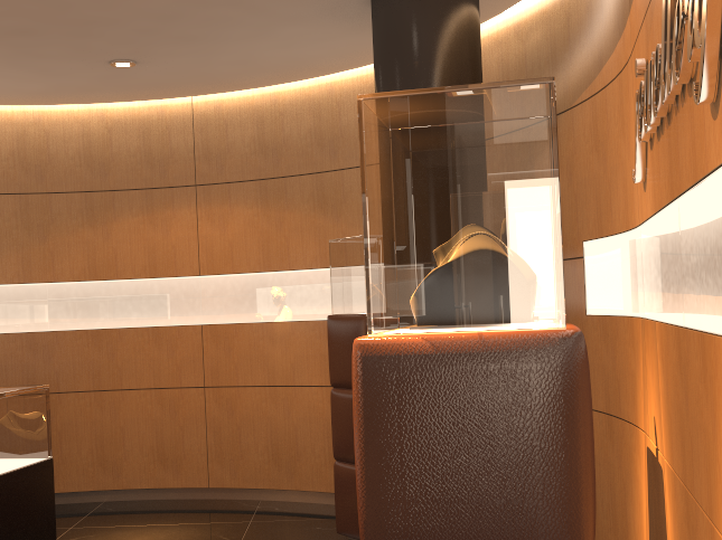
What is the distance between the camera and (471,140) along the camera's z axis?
2026 mm

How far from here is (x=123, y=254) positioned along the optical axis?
26.9ft

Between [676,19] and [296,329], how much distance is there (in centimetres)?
544

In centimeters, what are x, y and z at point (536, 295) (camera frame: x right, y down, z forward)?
(35, 5, 199)

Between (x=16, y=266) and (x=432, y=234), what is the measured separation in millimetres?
6741

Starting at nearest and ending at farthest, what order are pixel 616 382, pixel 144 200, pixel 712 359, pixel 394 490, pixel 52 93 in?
pixel 394 490
pixel 712 359
pixel 616 382
pixel 52 93
pixel 144 200

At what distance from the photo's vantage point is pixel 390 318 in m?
2.05

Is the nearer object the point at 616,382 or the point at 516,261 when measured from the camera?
the point at 516,261

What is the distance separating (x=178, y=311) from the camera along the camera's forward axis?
8151 mm

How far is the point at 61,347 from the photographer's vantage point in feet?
26.7

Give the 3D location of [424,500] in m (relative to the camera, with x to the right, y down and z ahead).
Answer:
(0.13, 0.46, 1.98)

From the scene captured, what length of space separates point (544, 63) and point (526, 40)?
0.90ft

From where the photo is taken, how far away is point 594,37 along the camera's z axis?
521cm

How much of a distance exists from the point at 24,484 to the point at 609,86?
3.45 m

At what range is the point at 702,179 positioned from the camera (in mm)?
2663

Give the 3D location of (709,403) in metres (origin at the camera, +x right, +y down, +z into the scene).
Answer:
(0.92, 0.35, 2.67)

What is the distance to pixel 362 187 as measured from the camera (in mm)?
2063

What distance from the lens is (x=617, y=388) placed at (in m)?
5.04

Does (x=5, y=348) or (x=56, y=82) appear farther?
(x=5, y=348)

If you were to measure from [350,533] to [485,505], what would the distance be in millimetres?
4659

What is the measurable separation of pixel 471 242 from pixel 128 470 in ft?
22.0

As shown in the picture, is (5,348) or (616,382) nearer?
(616,382)

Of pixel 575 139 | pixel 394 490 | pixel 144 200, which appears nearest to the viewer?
pixel 394 490
